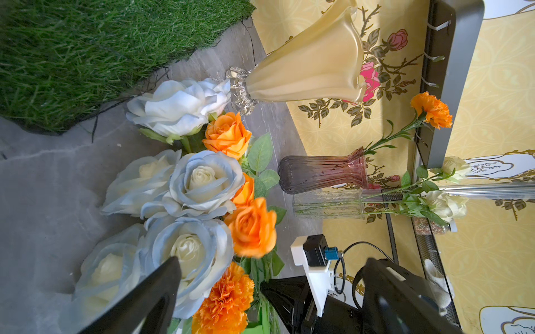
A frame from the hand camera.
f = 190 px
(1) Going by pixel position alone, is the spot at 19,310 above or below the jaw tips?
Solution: Below.
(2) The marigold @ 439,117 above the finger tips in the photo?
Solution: Yes.
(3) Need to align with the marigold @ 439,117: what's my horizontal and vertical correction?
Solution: 306 mm right, then 4 mm up.
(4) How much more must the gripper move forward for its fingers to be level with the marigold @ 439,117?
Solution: 269 mm.
